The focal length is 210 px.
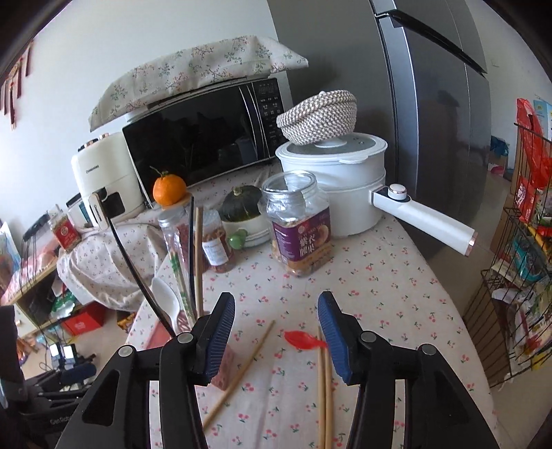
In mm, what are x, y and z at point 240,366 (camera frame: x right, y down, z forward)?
(-52, 173, 260)

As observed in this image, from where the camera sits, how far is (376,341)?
2.82 inches

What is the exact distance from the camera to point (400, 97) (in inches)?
13.36

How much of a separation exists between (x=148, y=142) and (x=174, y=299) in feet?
1.45

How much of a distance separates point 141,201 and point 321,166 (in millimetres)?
575

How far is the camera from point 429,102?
319 mm

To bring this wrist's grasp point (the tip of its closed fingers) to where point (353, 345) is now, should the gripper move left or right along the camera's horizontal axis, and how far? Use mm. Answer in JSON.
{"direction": "right", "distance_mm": 28}

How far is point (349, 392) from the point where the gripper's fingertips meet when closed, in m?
0.18

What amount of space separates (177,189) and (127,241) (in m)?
0.27

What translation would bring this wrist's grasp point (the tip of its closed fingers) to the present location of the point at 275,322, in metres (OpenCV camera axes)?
(-0.004, 0.085, 0.183)

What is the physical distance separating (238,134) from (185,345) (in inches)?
22.26

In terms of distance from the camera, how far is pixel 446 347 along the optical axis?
19.5 cm

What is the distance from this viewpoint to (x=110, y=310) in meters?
0.81

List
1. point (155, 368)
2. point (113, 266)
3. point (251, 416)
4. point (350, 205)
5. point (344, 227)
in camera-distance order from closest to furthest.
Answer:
point (155, 368) < point (251, 416) < point (350, 205) < point (344, 227) < point (113, 266)

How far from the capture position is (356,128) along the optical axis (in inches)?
20.98

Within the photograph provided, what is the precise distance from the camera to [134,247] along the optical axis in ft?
1.79

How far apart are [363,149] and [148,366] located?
1.363 feet

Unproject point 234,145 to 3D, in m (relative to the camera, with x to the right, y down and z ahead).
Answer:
(-0.120, -0.269, 0.534)

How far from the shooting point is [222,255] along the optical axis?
39.8 cm

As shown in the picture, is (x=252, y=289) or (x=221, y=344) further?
(x=252, y=289)

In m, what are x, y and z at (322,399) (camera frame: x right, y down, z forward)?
(0.054, 0.185, 0.199)

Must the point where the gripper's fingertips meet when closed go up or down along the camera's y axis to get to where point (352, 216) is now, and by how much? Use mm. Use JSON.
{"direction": "up", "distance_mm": 86}

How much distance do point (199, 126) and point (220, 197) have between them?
22.8 centimetres

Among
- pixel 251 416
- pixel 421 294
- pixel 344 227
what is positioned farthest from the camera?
pixel 344 227

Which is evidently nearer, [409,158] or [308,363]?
[308,363]

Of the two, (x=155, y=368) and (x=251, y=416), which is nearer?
(x=155, y=368)

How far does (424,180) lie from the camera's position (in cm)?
43.0
